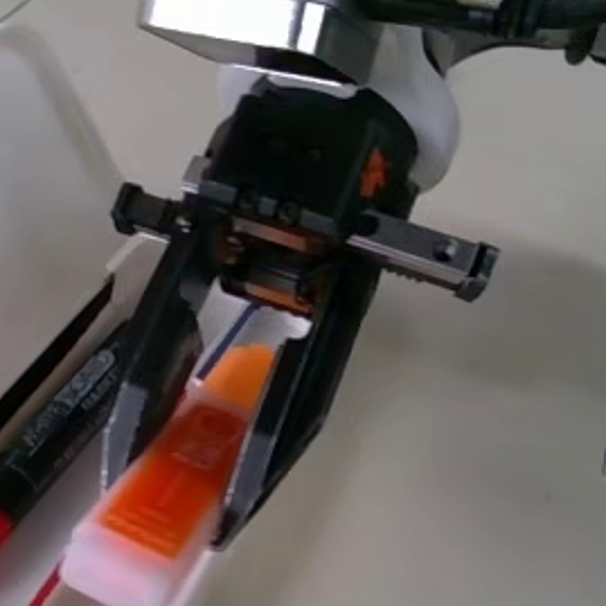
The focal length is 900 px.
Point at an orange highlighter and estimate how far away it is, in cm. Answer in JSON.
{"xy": [149, 532], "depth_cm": 21.0}
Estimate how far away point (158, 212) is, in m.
0.24
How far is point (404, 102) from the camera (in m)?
0.23
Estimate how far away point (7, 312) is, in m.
0.29
